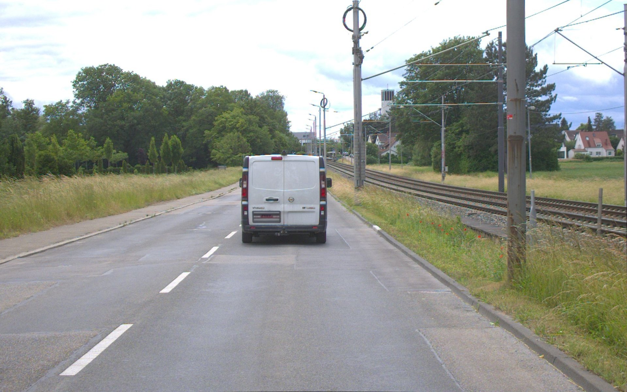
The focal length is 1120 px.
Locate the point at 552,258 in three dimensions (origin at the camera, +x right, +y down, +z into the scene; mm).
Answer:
(2563, 701, 11914)

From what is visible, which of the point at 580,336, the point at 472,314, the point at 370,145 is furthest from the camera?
the point at 370,145

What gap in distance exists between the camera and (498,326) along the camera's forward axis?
446 inches

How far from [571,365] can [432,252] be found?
40.4 ft

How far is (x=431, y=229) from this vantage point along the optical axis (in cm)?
2623

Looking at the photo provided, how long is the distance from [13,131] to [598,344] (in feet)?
130

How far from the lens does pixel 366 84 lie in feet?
153

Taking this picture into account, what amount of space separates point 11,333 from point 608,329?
19.3 feet

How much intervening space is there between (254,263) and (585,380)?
452 inches

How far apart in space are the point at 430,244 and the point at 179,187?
4375 cm

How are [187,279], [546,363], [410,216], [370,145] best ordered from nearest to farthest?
[546,363] → [187,279] → [410,216] → [370,145]

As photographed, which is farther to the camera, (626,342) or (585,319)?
(585,319)

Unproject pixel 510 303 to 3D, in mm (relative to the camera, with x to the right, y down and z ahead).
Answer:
(2164, 1204, 12187)

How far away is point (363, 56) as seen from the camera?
46.4 meters

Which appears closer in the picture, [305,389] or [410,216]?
[305,389]

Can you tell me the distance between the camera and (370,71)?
46.6 m

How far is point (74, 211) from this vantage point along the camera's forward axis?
3510cm

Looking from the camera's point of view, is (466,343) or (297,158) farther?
(297,158)

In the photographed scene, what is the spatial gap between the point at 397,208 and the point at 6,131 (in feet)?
64.3

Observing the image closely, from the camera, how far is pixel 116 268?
1909 centimetres

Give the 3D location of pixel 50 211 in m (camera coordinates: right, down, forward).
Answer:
(-7.40, 0.54, 31.81)

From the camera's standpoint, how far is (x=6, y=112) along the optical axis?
151 ft

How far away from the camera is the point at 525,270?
12.8m
